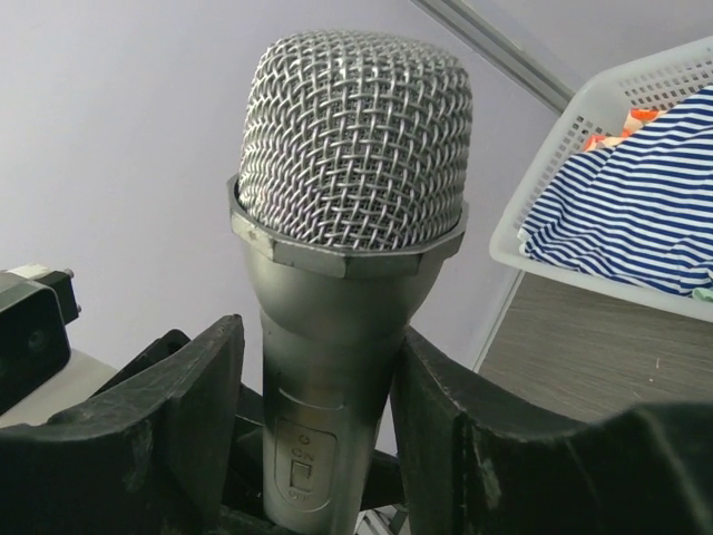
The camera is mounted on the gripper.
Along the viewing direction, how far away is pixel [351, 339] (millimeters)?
106 millimeters.
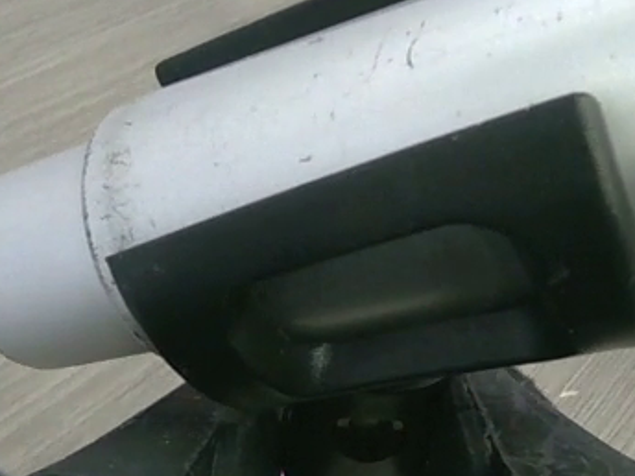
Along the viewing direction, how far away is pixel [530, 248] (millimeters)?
61 millimeters.
